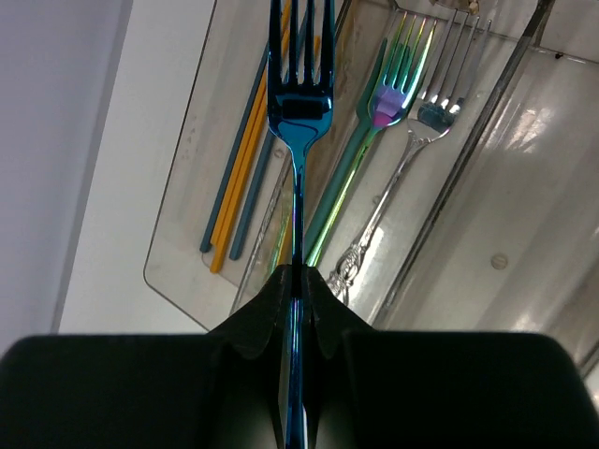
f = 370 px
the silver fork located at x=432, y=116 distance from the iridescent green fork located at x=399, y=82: 1 inch.
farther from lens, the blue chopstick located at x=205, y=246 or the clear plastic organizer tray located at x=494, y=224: The blue chopstick.
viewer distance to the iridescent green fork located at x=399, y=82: 9 inches.
